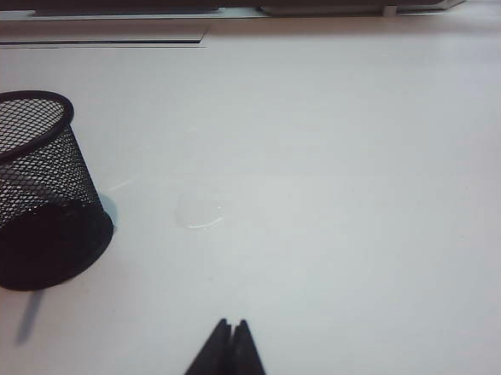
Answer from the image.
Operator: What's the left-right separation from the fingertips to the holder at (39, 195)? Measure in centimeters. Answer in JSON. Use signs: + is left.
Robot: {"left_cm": 13.1}
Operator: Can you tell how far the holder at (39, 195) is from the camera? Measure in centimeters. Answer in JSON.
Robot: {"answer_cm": 23.2}
